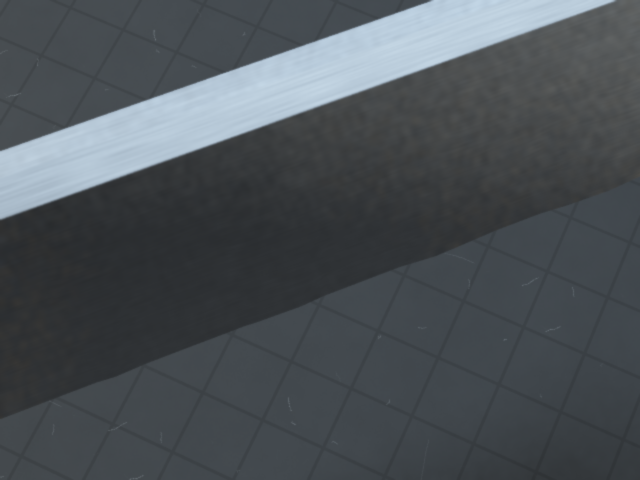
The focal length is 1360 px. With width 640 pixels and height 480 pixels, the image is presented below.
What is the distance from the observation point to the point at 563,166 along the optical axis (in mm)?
441

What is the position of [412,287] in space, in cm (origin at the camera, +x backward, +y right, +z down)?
(-69.1, 4.7, 2.4)

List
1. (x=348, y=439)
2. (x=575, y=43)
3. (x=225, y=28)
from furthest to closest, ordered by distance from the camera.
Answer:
(x=225, y=28), (x=348, y=439), (x=575, y=43)

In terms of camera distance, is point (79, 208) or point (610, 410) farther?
point (610, 410)

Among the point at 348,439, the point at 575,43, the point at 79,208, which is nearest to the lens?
the point at 79,208

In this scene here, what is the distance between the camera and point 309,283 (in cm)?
44.5

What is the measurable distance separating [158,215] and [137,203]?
12 millimetres

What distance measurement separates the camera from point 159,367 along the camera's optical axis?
675mm

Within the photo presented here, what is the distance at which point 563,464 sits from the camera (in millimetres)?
659

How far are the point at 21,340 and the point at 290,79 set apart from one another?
0.400 ft

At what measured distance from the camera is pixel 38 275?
36.0 centimetres

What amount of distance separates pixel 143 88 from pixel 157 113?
16.00 inches

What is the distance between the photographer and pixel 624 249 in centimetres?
69.9

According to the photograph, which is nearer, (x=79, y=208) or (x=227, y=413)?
(x=79, y=208)

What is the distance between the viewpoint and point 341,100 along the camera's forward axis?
33.7 centimetres

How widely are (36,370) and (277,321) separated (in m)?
0.27

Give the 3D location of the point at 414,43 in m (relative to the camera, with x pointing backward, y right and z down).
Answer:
(-0.338, 0.024, -0.049)

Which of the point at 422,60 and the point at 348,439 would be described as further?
the point at 348,439

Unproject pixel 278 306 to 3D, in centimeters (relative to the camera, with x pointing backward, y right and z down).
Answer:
(-45.4, -1.4, 2.2)

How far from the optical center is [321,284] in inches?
17.78

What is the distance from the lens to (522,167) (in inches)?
16.81

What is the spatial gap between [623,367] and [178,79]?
27.8 centimetres

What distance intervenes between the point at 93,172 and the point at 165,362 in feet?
1.18
